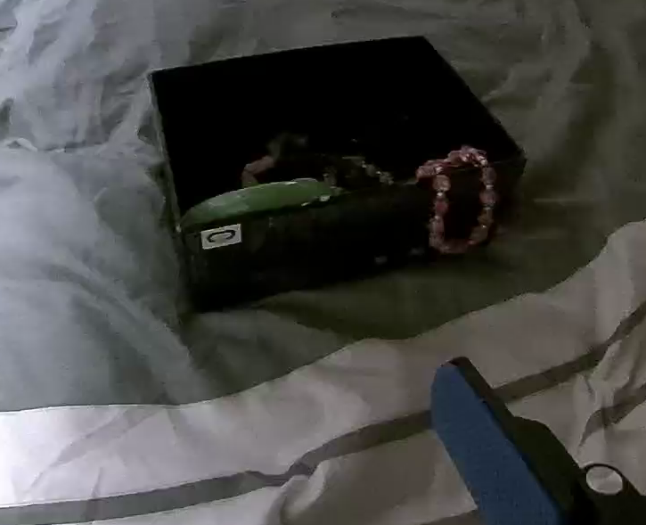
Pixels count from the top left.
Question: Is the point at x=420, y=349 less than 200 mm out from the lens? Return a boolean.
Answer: False

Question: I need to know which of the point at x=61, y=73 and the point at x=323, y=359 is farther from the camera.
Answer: point at x=61, y=73

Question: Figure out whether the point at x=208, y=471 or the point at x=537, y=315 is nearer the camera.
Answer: point at x=208, y=471

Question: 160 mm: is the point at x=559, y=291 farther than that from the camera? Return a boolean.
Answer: True

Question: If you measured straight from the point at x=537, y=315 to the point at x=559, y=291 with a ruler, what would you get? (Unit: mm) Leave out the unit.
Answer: 20

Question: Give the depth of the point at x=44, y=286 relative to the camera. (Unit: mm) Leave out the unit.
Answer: 240

